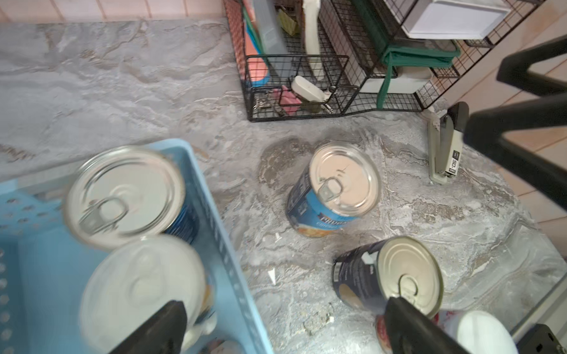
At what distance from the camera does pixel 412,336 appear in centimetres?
7.4 cm
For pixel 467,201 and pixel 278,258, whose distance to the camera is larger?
pixel 467,201
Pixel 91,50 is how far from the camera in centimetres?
35.4 cm
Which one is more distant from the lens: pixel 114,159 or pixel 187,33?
pixel 187,33
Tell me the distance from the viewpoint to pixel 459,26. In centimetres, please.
31.2 cm
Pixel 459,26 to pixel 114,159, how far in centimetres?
46.1 cm
